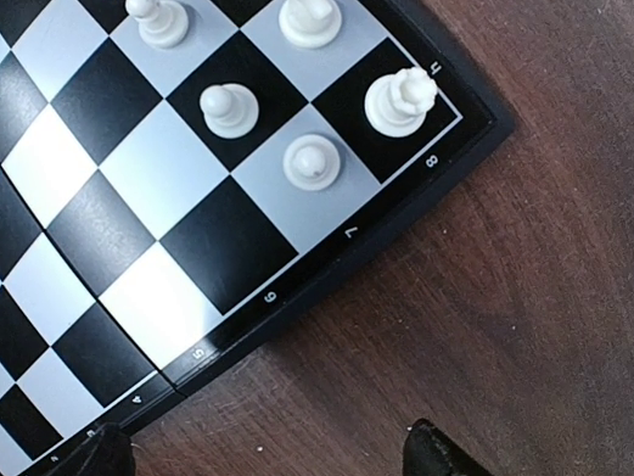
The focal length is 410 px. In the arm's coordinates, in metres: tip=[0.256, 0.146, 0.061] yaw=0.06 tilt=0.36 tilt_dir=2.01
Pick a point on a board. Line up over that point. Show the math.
Board: at (89, 252)
Where the gripper would land: (285, 364)
Offset right in the image ≈ -0.063 m
Offset up in the image ≈ 0.044 m
Image right, in the arm's axes = (cos(yaw), sin(yaw)) = (cos(0.06), sin(0.06)) = (0.998, 0.060)
Image up, in the arm's axes = (-sin(yaw), cos(yaw)) = (-0.060, 0.998)
Move = offset right × image right + offset up × image up = -0.063 × (0.998, 0.060) + 0.044 × (-0.060, 0.998) = (-0.066, 0.040) m
Target = tip + move = (0.256, 0.146) + (-0.066, 0.040) = (0.190, 0.186) m
Distance to move = √((-0.066)² + 0.040²) = 0.077 m
Lined up to begin with (within 0.02 m)? 0.077 ≥ 0.02, so no
